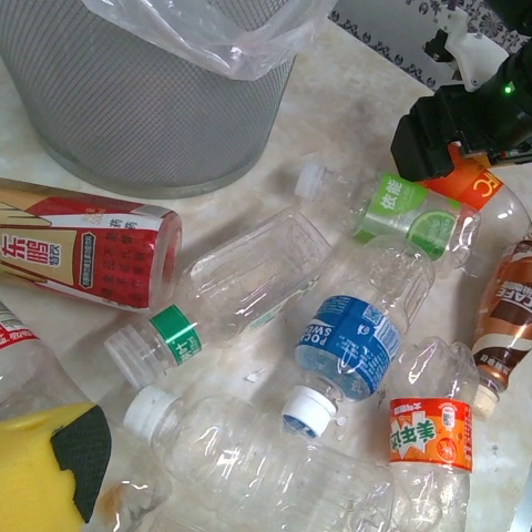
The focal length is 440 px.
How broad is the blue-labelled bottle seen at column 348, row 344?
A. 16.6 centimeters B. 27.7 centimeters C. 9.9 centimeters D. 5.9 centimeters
D. 5.9 centimeters
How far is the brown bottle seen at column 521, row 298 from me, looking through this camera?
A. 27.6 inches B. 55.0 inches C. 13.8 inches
C. 13.8 inches
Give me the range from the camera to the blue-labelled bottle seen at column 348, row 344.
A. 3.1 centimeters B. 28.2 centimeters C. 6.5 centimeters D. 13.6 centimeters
B. 28.2 centimeters
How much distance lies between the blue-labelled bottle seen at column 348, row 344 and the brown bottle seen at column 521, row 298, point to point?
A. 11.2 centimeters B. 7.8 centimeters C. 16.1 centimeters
C. 16.1 centimeters
